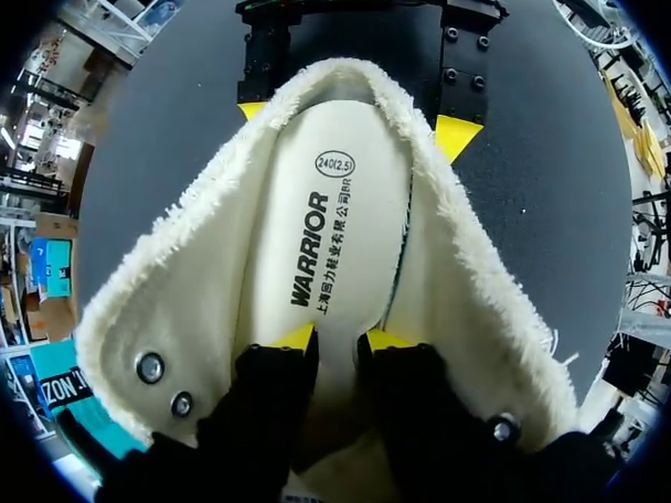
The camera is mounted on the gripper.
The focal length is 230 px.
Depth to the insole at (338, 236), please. 9.7 cm
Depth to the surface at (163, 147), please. 14.4 cm
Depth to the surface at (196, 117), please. 13.7 cm
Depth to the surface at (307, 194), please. 9.7 cm
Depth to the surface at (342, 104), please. 9.1 cm
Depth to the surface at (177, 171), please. 13.9 cm
